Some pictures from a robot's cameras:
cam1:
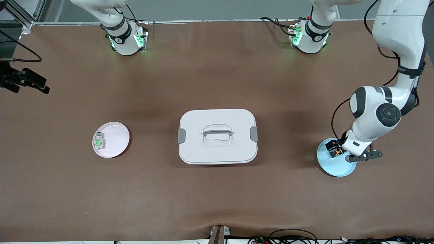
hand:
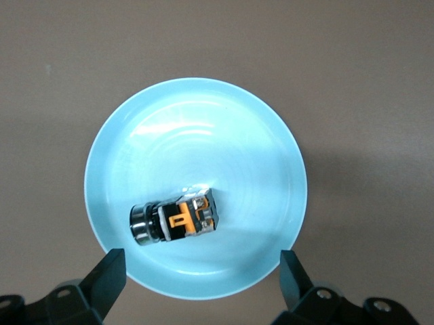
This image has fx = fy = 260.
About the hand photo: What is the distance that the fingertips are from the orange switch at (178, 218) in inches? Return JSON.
{"result_in": 2.0}

